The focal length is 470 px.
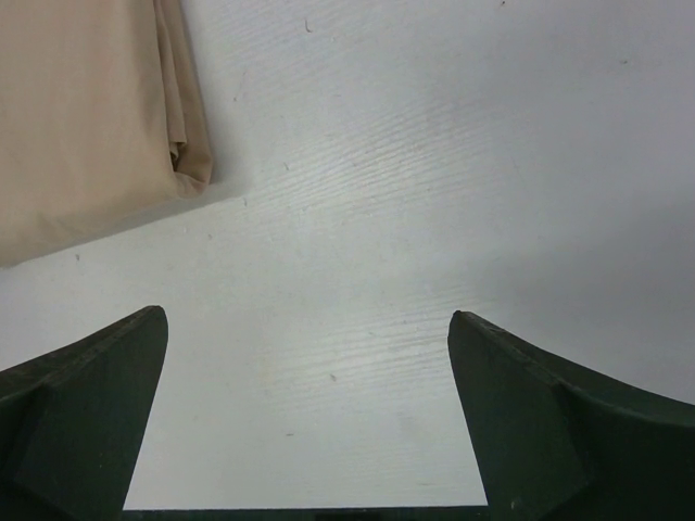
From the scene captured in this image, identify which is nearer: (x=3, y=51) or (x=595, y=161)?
(x=595, y=161)

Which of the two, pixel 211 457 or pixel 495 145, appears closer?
pixel 495 145

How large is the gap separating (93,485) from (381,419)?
22.6cm

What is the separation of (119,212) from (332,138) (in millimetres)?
146

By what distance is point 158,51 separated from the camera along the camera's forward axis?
286mm

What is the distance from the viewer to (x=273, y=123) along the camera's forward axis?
299 millimetres

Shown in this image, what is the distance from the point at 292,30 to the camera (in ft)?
0.942

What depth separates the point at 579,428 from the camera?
3.13 inches

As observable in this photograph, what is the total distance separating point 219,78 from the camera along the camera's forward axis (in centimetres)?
30.6

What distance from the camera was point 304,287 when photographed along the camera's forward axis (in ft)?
1.005

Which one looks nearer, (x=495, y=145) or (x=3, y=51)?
(x=495, y=145)

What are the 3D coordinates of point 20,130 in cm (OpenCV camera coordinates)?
(-23.7, -9.4, 32.2)

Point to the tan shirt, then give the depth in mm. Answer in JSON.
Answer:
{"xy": [66, 121], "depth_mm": 303}

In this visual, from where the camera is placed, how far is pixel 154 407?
1.165 ft

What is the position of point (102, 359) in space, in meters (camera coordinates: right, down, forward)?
(-0.054, 0.022, 0.099)

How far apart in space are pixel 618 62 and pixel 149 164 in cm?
25.8

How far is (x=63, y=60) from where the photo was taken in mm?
305

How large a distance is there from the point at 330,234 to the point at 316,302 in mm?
45
